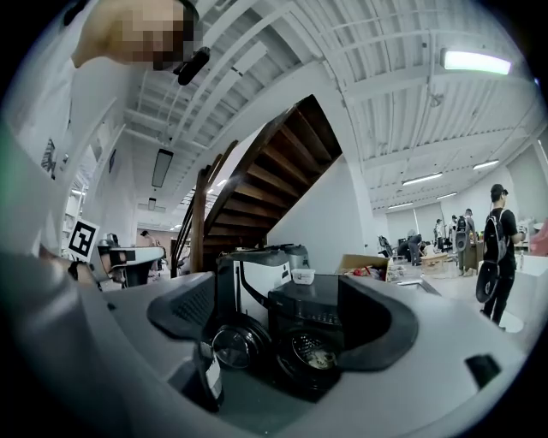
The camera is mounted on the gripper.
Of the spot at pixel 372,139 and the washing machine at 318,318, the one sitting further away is the spot at pixel 372,139.
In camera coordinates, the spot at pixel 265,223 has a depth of 8 feet.
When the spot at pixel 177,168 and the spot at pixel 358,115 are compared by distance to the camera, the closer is the spot at pixel 358,115.
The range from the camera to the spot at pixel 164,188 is 9 feet.
